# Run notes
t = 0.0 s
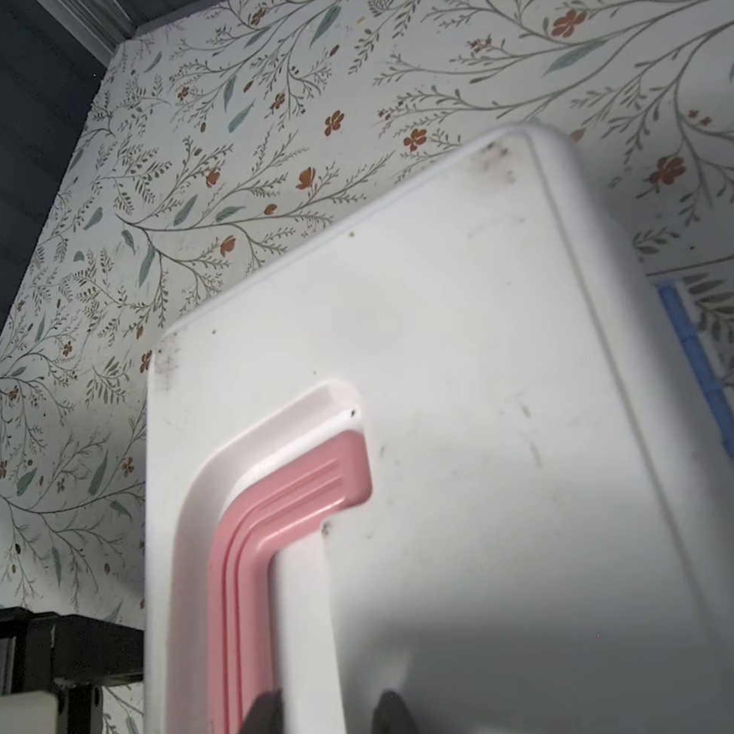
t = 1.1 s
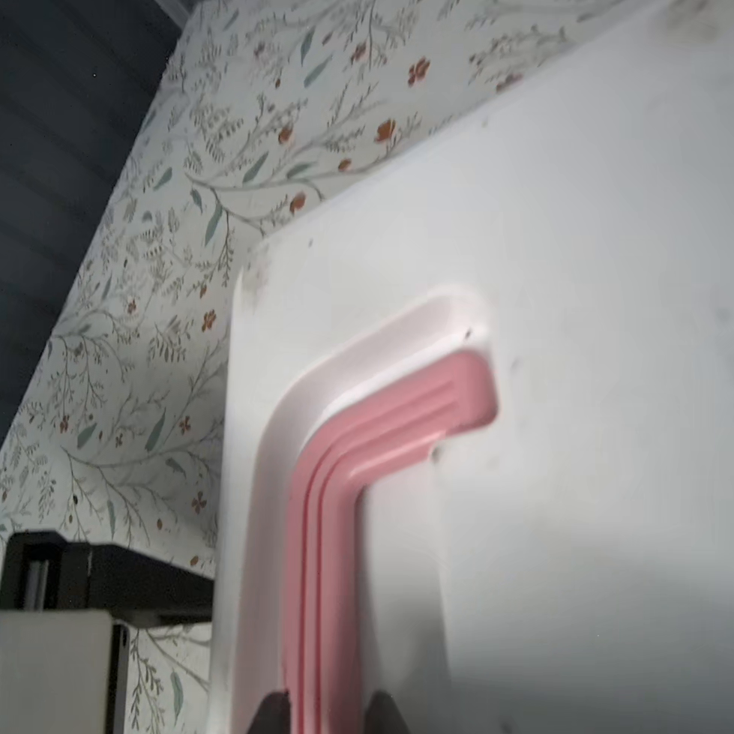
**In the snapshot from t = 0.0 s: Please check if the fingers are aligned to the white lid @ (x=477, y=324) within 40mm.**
No

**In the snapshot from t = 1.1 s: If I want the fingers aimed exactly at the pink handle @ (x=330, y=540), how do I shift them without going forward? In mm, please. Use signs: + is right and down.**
(+1, -17)

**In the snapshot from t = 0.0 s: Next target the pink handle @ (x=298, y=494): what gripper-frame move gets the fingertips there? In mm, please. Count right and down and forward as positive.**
(-6, -19, +43)

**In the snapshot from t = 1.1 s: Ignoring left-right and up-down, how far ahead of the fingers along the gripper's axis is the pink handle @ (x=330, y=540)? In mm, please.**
30

